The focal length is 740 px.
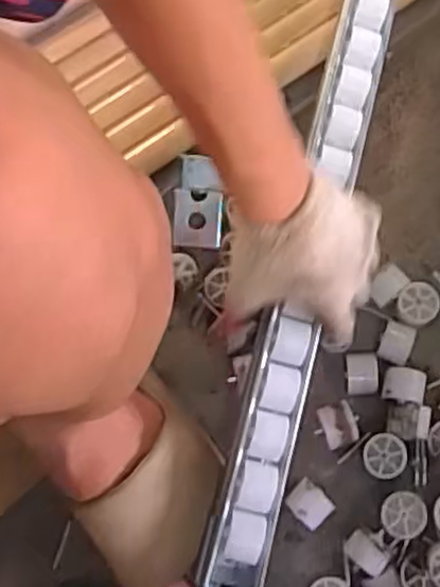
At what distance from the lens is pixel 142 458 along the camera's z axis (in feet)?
1.827

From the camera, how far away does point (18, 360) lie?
21.8 centimetres

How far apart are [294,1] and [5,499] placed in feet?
1.680

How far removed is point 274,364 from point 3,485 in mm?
253

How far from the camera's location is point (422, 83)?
68.9 cm

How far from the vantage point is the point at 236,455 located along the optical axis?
21.35 inches

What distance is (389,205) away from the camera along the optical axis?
0.669 meters

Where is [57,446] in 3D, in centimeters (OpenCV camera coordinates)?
(-10.7, 10.3, 52.3)

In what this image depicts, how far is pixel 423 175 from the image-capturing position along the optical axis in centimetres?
67.1

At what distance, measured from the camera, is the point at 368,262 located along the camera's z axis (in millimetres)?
554

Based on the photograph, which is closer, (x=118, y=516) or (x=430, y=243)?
(x=118, y=516)

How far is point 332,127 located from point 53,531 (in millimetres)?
397

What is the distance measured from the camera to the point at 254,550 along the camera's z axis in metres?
0.534

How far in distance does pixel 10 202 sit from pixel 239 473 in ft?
1.254

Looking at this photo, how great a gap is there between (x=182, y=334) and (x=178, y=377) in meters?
0.037

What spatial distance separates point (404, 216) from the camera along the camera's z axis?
66.3 cm

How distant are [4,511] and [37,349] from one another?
463 mm

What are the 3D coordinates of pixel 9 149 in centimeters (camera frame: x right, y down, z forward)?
(-5.4, -3.7, 19.9)

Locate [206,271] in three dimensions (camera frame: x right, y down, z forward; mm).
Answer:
(-10, -20, 656)

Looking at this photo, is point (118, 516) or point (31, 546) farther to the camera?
point (31, 546)
